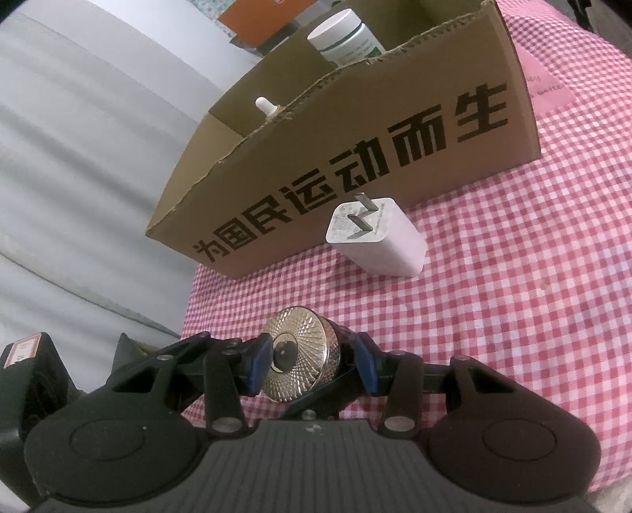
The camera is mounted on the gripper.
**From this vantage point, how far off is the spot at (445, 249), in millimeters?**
162 mm

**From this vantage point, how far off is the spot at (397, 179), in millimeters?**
169 mm

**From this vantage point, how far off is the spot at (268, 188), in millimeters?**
180 mm

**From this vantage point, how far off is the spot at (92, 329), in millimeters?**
809 mm

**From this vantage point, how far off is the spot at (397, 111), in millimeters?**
125 mm

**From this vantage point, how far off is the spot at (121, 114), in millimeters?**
962 mm

